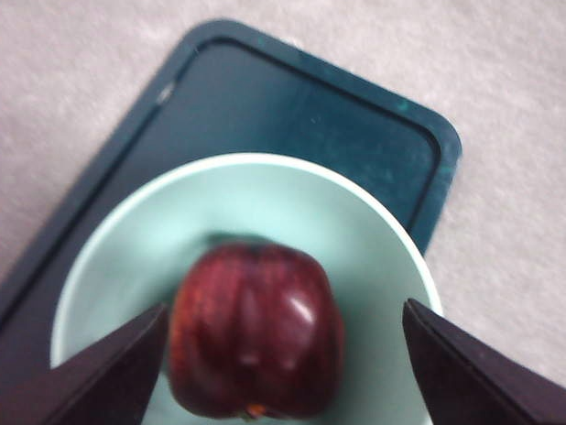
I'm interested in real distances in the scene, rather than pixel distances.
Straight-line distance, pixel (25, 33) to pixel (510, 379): 10.9 inches.
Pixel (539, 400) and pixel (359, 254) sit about 3.7 inches from each other.
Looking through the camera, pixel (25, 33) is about 9.3 inches away.
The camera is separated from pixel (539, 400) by 2.8 inches.
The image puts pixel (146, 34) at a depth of 9.4 inches.
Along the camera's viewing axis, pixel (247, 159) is 5.8 inches out.
